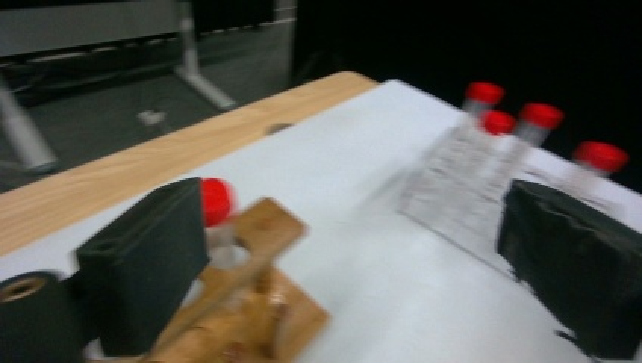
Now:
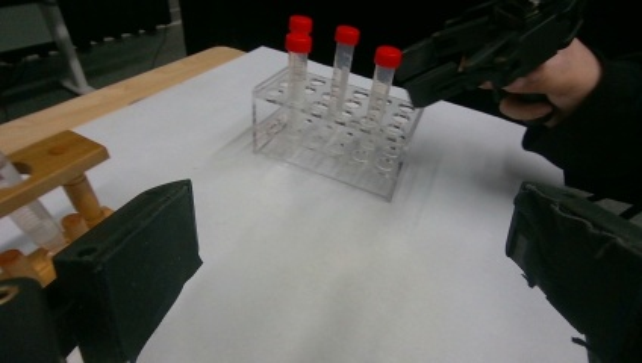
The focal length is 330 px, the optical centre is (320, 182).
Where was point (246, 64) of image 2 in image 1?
[379, 99]
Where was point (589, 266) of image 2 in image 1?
on the gripper
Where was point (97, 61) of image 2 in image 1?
[206, 50]
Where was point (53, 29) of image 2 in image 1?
[179, 21]
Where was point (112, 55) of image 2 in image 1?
[220, 46]
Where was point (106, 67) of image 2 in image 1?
[213, 57]
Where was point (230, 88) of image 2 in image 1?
[367, 127]
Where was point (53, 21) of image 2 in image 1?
[180, 15]
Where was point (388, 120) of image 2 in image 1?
hidden
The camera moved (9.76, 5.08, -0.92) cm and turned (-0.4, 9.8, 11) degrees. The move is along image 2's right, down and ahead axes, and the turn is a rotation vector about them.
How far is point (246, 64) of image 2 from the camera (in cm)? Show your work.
Same point in image 1: (379, 99)
Lens distortion: small
Without the rotation = (379, 99) rotated by (0.4, -9.8, -11) degrees = (305, 93)
Disparity in x = 305 - 246 = 59 px
Pixels from centre = 305 - 320 = -15 px
Depth = (focal length * move right - pixels from centre * move ahead) / disparity = (330 * 9.76 - (-15) * (-0.92)) / 59 = (3220.8 - 13.8) / 59 = 3207 / 59 = 54.4 cm
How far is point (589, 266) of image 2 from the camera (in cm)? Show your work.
Same point in image 1: it moves with the camera, so can't triangulate
Estimated depth: about 6.4 cm
